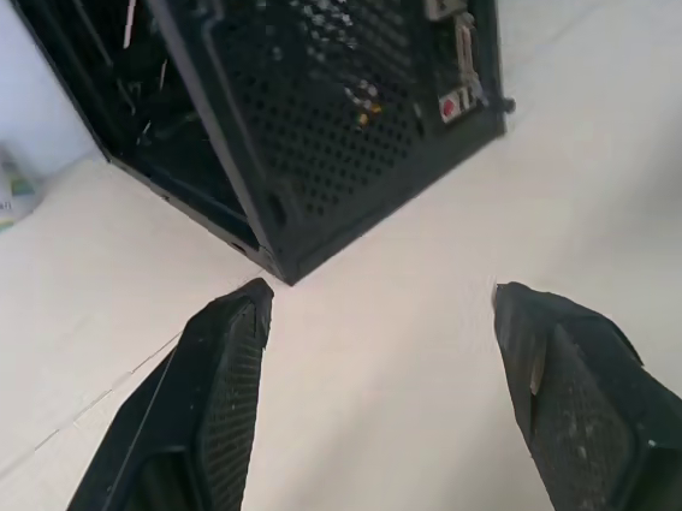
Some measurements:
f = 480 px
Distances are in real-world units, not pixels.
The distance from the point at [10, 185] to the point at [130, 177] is 105 mm.
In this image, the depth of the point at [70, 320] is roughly 288 mm.
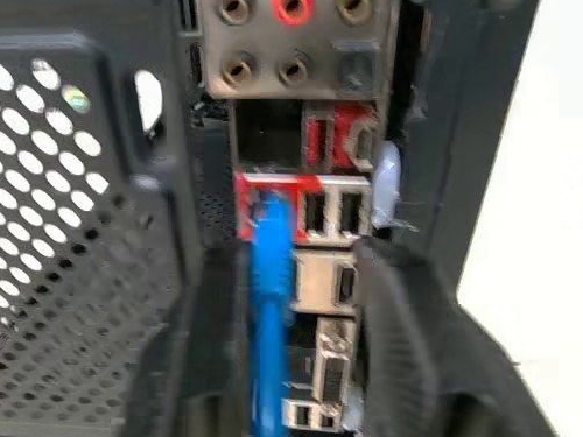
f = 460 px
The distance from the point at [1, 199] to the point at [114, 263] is 34 mm.
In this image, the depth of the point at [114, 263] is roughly 126 mm.
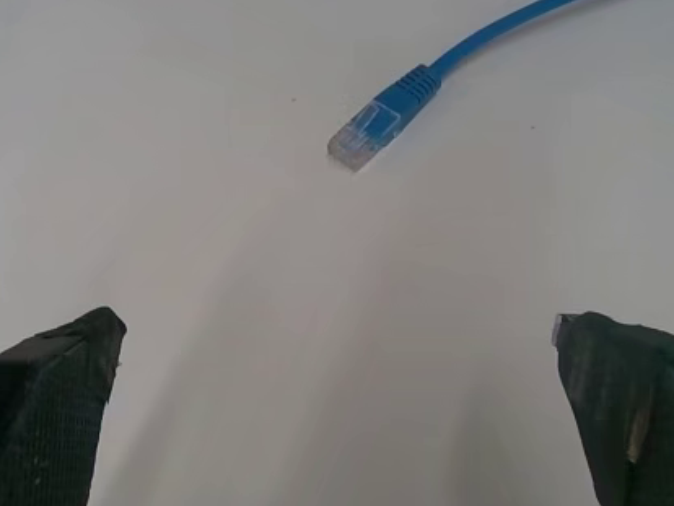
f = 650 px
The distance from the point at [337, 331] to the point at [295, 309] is 12 mm.
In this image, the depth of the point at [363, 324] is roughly 160 mm.
